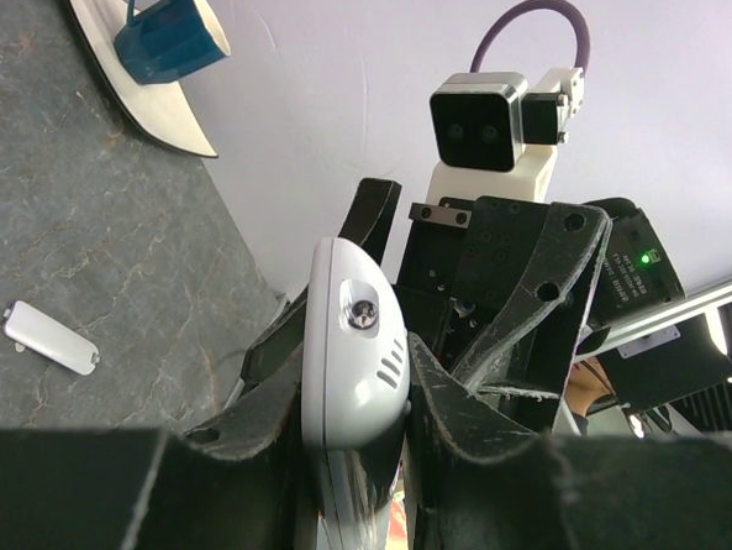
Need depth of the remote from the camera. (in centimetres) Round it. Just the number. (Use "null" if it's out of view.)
8
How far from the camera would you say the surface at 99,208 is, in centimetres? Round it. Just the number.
42
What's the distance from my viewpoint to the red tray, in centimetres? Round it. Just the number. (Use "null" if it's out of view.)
null
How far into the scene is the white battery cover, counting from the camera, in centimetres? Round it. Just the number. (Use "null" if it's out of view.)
31
